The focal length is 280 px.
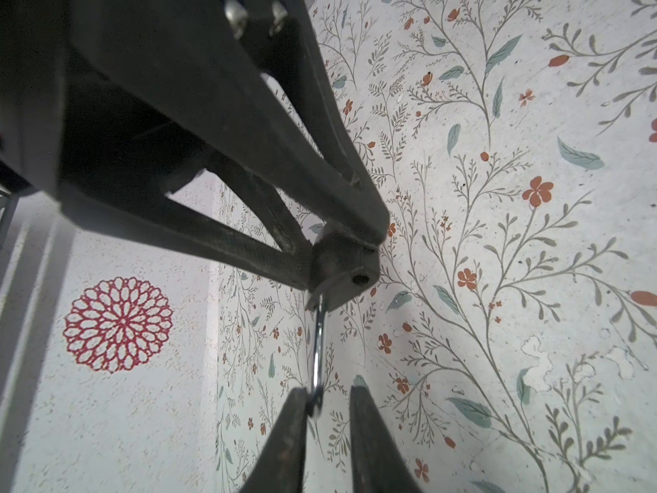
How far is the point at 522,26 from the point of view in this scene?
0.700 feet

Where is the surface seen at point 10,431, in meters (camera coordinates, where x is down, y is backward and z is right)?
(0.254, -0.400, -0.463)

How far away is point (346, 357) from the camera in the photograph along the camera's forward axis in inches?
11.81

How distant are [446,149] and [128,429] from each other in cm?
63.7

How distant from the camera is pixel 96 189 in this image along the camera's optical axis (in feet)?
0.24

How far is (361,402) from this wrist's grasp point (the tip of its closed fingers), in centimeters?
1.8

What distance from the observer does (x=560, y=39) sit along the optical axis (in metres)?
0.19

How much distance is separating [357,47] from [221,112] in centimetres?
39.2

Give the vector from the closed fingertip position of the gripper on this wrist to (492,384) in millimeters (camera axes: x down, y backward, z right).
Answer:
(40, -98, 115)

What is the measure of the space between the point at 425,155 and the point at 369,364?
0.20 metres

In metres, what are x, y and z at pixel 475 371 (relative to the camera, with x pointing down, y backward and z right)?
(0.085, -0.202, 0.107)

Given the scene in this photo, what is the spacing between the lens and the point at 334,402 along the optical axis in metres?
0.30

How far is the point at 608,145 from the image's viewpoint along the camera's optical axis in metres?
0.17

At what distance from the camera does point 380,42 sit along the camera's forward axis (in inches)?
13.19

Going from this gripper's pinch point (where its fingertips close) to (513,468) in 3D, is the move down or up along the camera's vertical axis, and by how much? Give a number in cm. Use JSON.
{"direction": "down", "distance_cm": 8.2}

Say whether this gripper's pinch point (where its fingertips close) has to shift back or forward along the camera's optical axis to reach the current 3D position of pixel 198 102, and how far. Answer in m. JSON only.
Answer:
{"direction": "back", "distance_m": 0.042}

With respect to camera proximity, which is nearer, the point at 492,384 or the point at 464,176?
the point at 492,384

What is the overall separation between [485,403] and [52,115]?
252 millimetres

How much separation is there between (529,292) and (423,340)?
87 mm

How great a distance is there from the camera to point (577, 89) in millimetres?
181

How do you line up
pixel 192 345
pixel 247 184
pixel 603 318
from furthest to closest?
pixel 192 345 > pixel 603 318 > pixel 247 184

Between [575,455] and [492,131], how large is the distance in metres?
0.21

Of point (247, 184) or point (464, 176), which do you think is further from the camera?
point (464, 176)

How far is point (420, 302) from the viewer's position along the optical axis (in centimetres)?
24.4

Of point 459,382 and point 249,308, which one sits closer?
point 459,382

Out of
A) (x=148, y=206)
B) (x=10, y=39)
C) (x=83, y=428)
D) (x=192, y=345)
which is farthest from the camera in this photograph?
(x=192, y=345)

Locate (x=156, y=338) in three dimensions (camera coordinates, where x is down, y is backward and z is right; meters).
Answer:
(0.174, -0.558, -0.348)
